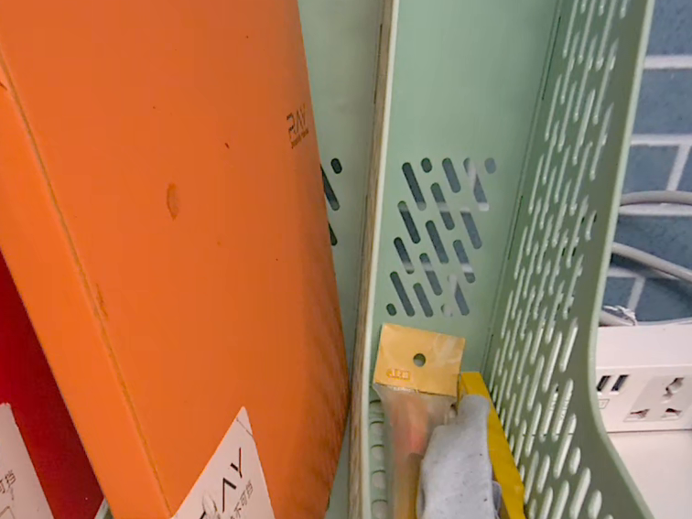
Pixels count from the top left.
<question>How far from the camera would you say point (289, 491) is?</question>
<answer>24.1 cm.</answer>
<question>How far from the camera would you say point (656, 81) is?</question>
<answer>46.1 cm.</answer>
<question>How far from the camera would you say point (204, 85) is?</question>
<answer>21.1 cm.</answer>
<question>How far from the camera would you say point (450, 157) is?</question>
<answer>37.1 cm.</answer>
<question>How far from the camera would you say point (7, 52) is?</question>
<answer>12.4 cm.</answer>
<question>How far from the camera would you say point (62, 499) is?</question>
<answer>21.9 cm.</answer>
